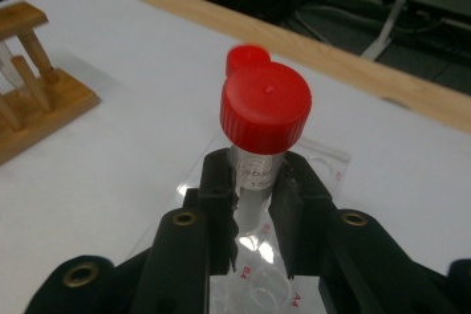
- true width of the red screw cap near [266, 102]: 1.6 centimetres
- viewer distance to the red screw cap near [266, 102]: 5.4 centimetres
